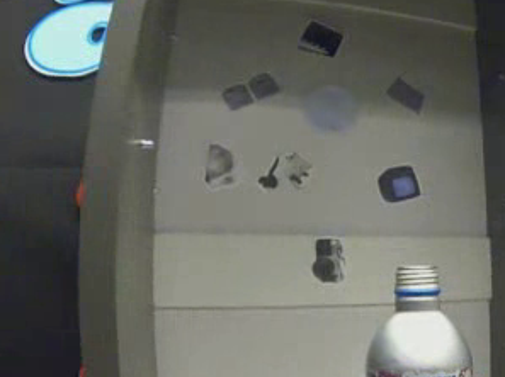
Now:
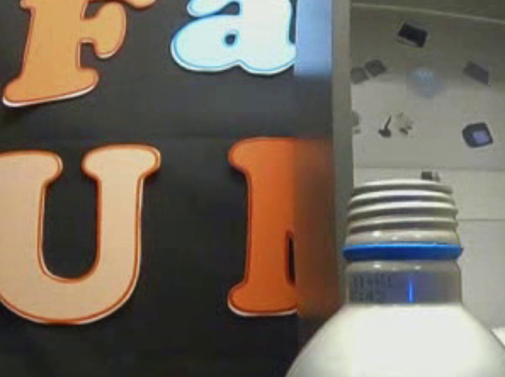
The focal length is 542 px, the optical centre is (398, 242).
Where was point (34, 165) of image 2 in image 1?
out of view
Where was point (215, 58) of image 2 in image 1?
[74, 60]
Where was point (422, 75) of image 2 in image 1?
[329, 98]
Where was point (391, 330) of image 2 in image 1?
moved
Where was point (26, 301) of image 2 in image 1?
out of view
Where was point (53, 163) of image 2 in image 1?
out of view
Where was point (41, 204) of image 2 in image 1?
out of view
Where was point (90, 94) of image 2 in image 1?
out of view
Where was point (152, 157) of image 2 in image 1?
out of view
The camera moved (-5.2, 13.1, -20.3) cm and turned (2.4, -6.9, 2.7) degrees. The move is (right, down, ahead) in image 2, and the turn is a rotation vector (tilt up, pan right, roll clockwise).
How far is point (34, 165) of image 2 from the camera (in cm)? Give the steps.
Match in image 1: out of view, so can't triangulate
Estimated depth ≈ 75.0 cm
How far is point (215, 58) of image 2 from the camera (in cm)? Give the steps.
Match in image 1: (74, 60)
Lens distortion: too large to triangulate
Estimated depth ≈ 88.0 cm
